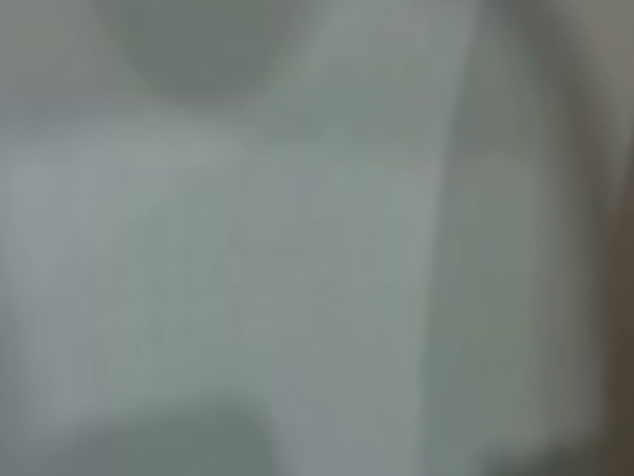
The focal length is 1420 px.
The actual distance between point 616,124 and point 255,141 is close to 34 mm.
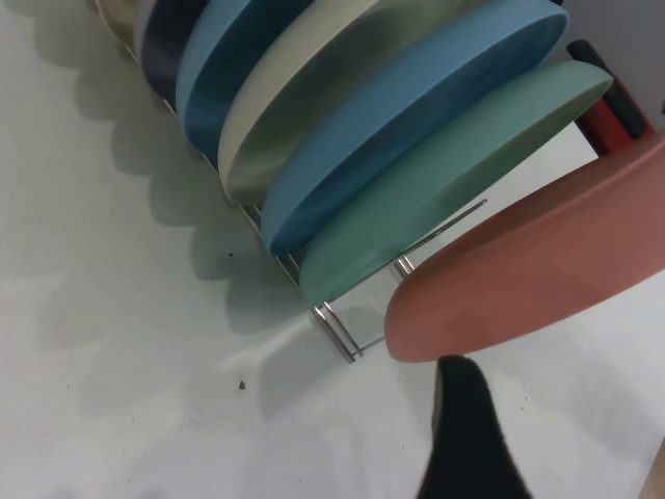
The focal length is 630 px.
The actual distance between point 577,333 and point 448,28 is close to 359 mm.
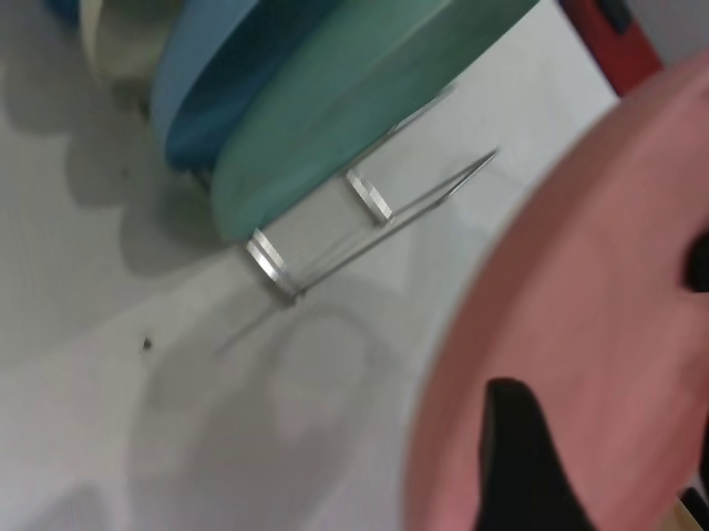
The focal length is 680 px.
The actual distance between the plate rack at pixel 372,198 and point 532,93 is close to 223 mm.
